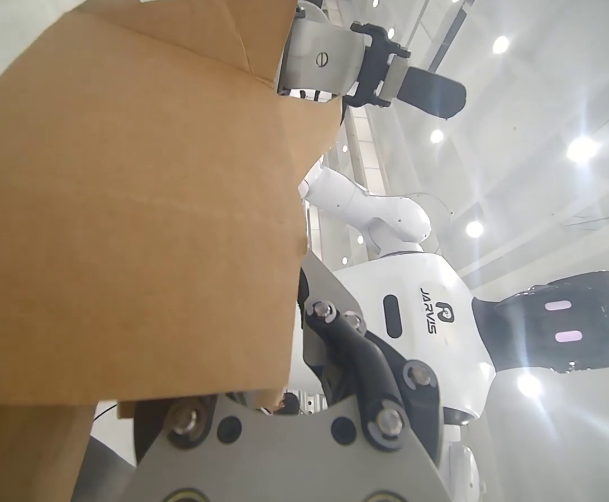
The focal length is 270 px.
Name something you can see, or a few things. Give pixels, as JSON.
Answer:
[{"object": "carton", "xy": [114, 194]}]

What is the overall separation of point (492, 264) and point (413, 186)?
2056mm

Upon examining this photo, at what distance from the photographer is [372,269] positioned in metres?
0.510

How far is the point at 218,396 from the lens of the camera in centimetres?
6.3

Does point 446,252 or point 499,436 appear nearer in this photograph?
point 499,436

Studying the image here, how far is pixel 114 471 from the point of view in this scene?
531mm

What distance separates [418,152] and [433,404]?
237.31 inches

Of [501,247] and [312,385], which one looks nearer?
[312,385]

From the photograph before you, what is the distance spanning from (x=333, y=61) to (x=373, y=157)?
6.334 metres

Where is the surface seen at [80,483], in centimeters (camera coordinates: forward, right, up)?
(46.2, -43.5, -45.8)

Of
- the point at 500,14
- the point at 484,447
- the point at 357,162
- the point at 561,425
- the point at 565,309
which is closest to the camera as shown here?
the point at 565,309

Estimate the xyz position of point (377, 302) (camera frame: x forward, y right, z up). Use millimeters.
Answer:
(463, 124, -87)

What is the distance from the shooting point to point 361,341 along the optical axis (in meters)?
0.082

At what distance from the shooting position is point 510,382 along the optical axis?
371.1cm

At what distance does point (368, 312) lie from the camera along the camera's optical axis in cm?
46.0

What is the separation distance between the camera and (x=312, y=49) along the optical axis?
6.12 inches

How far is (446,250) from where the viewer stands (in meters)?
4.921

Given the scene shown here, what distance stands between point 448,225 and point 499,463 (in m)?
3.681
